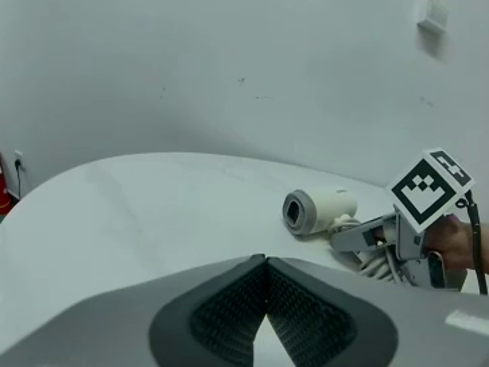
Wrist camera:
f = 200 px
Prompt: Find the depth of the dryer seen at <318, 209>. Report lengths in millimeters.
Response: Looks like 301 mm.

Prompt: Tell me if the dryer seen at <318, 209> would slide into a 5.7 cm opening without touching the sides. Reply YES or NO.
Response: NO.

